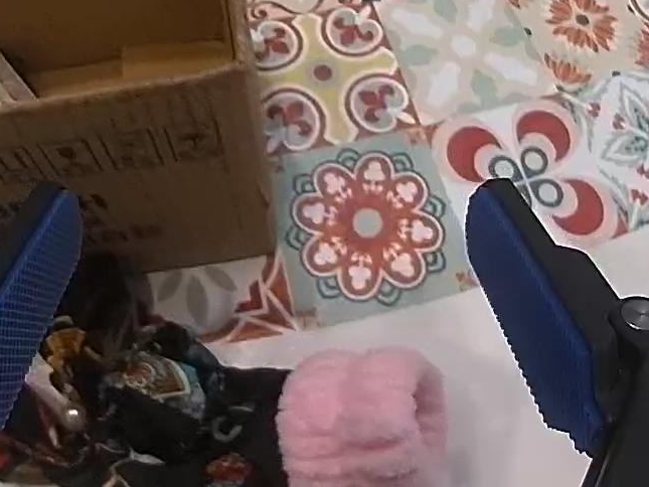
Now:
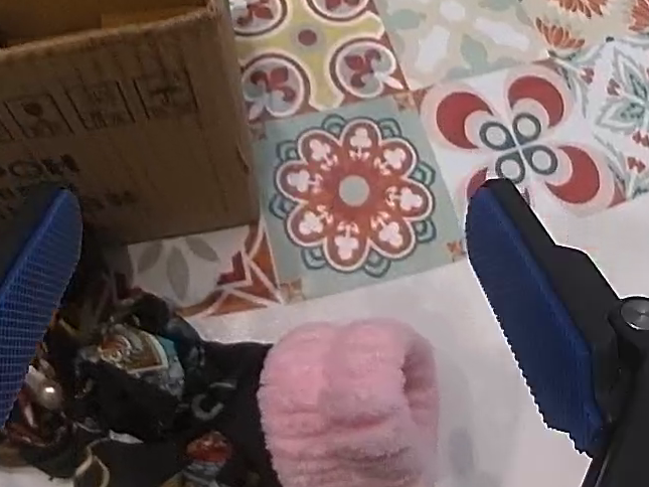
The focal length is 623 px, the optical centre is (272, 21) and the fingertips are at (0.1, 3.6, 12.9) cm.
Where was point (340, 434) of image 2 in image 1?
[354, 456]
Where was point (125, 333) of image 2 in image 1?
[149, 360]
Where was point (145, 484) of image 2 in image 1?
out of view
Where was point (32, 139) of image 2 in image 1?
[64, 178]
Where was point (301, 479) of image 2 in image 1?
out of view
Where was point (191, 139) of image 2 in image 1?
[216, 180]
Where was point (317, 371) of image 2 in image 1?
[333, 397]
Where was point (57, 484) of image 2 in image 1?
out of view
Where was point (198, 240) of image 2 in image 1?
[217, 270]
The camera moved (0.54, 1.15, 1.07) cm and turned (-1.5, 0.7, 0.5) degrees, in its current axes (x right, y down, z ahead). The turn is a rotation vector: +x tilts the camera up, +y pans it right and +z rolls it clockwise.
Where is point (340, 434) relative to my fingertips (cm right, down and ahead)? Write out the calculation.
In image 1: (354, 456)
Lens distortion: too large to triangulate
Depth ≈ 17.5 cm
Right of the camera ≈ 2.3 cm
Down from the camera ≈ 13.9 cm
From the fingertips = (right, down, depth) - fingertips = (2.3, 13.9, 17.5) - (0.1, 3.6, 12.9) = (2.2, 10.3, 4.6) cm
Is that point where the fingertips would close? no
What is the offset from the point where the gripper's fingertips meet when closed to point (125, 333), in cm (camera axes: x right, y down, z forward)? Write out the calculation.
In image 1: (149, 360)
Lens distortion: noticeable, but triangulation still works here
Corrected for the turn = (149, 360) rotated by (1.5, -0.7, -0.5) degrees = (146, 341)
Shift in x = 146 - 125 = 21 px
Pixels from centre = 146 - 272 = -126 px
Depth = (focal length · move right - pixels from centre · move ahead) / shift = (623 · 0.54 - (-126) · 1.07) / 21 = (336.42 - (-134.82)) / 21 = 471.24 / 21 = 22.4 cm
Right of the camera ≈ -5.9 cm
Down from the camera ≈ 12.6 cm
From the fingertips = (right, down, depth) - fingertips = (-5.9, 12.6, 22.4) - (0.1, 3.6, 12.9) = (-6.0, 9.0, 9.5) cm
Is that point where the fingertips would close? no
